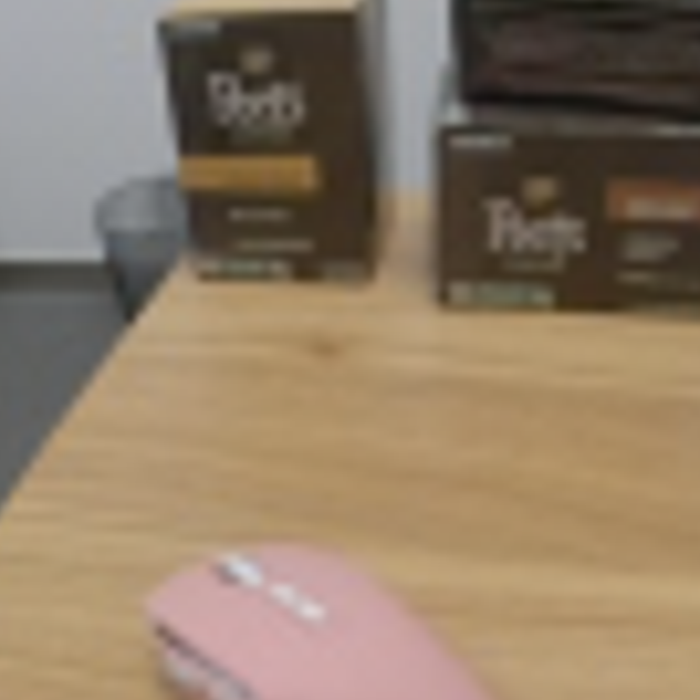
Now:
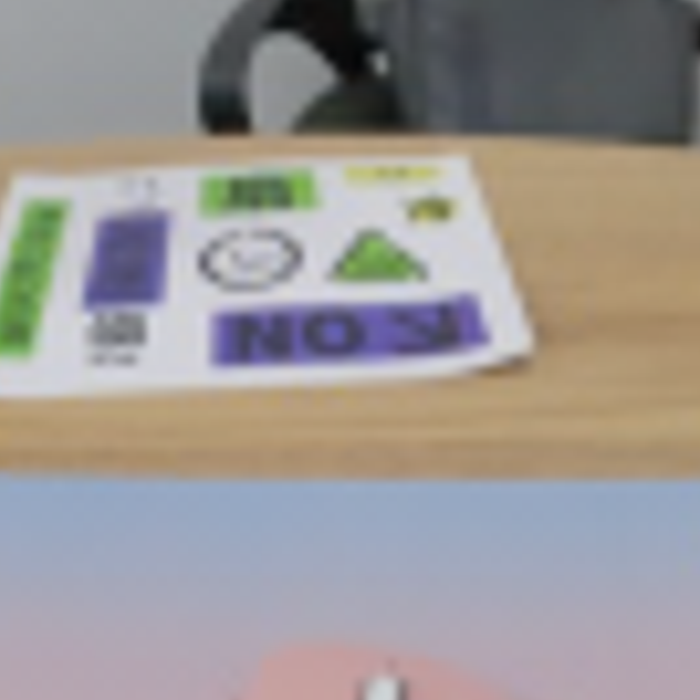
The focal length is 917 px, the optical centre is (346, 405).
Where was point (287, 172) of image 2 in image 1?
out of view
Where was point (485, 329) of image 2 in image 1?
out of view
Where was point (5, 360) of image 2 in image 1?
out of view
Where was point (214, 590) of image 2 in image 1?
out of view
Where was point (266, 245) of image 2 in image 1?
out of view
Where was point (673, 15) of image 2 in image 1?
out of view
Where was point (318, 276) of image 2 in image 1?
out of view
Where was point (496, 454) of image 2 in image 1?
out of view
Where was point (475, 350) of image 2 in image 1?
out of view
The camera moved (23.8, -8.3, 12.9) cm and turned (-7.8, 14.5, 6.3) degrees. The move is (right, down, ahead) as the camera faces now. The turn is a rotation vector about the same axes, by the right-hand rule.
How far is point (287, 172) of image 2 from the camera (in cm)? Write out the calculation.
In image 1: out of view, so can't triangulate
Depth by eye ≈ 39.5 cm
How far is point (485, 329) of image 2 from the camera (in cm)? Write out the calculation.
In image 1: out of view, so can't triangulate
Depth by eye ≈ 31.7 cm
